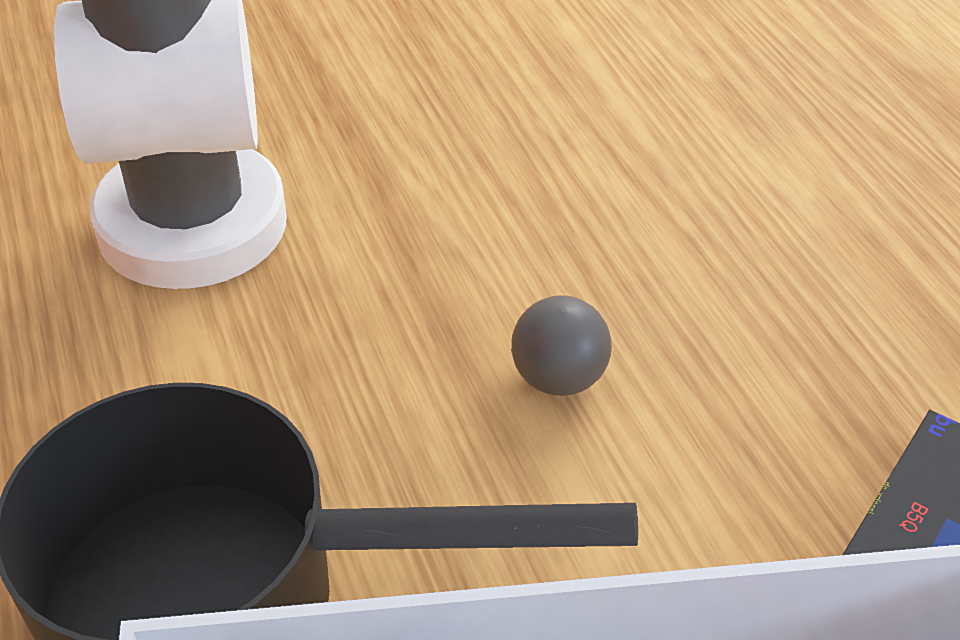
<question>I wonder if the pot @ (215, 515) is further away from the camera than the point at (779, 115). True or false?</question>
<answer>false</answer>
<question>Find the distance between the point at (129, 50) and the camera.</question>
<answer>31.4 in, roughly.</answer>
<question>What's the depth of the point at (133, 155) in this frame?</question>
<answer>The camera is 33.3 in from the point at (133, 155).</answer>
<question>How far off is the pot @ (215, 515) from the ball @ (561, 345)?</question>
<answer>About 9.4 in, straight-line.</answer>
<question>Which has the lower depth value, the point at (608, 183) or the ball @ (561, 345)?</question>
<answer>The ball @ (561, 345) is the nearer one.</answer>
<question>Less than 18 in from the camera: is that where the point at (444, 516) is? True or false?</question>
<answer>false</answer>
